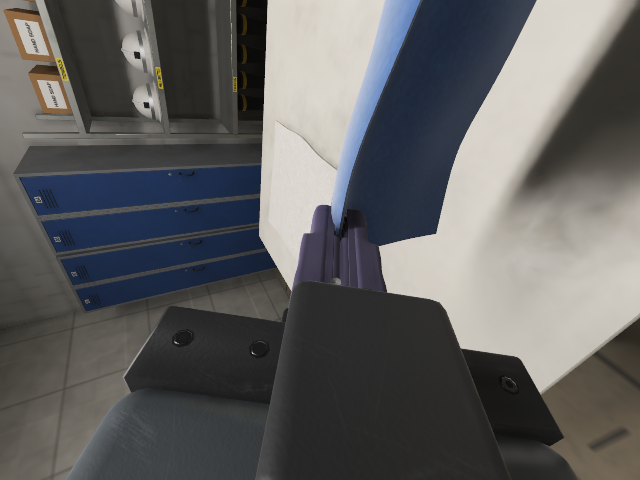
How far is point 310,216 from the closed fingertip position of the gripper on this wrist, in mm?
474

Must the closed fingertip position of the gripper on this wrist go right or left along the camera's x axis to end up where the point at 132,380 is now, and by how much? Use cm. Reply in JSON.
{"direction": "left", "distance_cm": 4.7}

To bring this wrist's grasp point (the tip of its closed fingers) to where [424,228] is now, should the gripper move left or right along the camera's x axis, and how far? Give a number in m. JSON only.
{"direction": "right", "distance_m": 0.077}

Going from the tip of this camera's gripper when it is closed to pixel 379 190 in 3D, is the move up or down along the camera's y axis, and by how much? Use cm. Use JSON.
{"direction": "up", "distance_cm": 2.4}

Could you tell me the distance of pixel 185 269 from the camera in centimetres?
251.3

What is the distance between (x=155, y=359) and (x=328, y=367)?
0.042m

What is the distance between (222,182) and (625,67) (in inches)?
89.19

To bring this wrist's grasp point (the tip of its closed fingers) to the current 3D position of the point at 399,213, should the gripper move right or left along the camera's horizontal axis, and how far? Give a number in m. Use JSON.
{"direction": "right", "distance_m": 0.048}

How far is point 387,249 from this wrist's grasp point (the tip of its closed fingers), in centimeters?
29.1

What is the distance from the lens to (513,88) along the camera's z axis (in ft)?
0.823

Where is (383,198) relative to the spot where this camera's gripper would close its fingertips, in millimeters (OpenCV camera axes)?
(32, -20, 23)

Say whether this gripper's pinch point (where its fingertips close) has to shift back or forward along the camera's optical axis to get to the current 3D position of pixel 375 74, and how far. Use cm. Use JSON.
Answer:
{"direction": "back", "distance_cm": 5.6}

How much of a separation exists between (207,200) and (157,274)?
0.805 meters

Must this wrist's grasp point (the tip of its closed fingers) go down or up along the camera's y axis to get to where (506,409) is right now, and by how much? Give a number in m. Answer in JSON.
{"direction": "down", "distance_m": 0.045}

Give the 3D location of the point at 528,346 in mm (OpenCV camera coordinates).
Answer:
(206, 105, 278)

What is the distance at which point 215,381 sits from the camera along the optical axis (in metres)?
0.059

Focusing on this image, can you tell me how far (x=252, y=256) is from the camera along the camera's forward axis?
9.219 ft

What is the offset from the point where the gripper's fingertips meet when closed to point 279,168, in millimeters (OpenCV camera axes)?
(-115, -180, 575)

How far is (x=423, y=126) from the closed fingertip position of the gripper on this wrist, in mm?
77

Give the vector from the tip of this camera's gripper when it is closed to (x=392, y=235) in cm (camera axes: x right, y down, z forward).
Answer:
(4.5, 0.3, 5.1)
